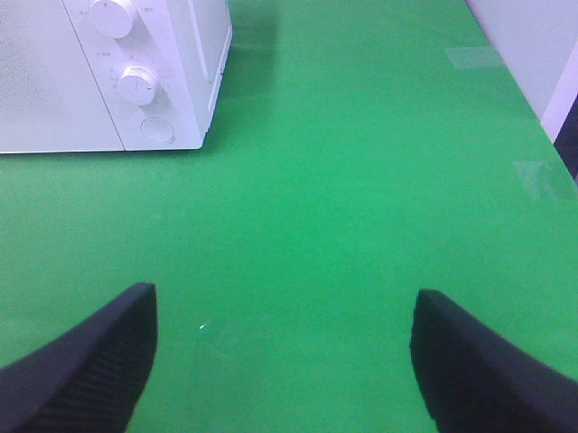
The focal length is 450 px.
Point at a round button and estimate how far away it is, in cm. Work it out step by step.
Pixel: (157, 130)
Edge pixels: (141, 130), (172, 130)
Span in pixels = 172 - 141 = 31 px
Actual span ≈ 3.5 cm
Depth = focal length · actual span / span in pixels = 450 · 3.5 / 31 = 50.8 cm
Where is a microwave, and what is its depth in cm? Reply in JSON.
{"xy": [101, 74], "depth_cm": 45.0}
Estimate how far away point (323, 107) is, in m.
0.579
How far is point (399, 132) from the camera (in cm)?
53.6
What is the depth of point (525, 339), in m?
0.357
